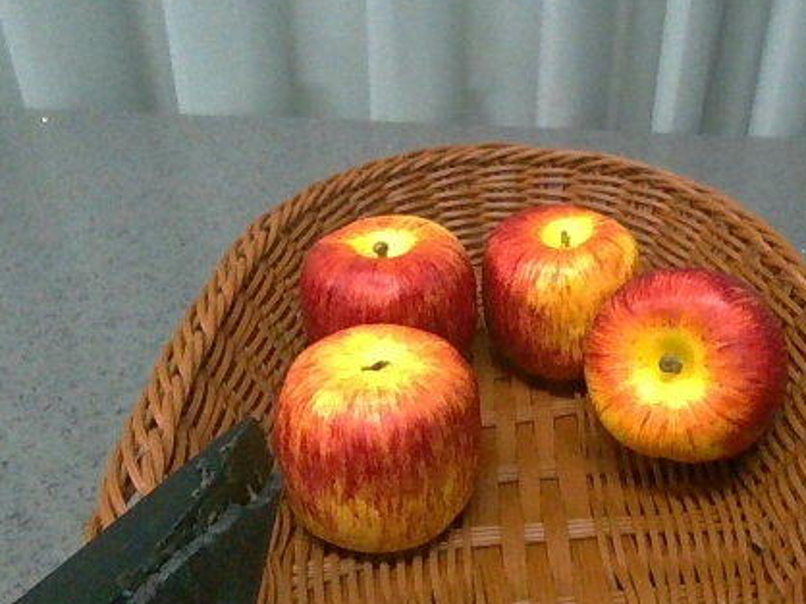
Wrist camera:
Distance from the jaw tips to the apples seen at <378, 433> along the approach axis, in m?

0.09 m

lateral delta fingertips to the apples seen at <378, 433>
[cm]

left 5 cm

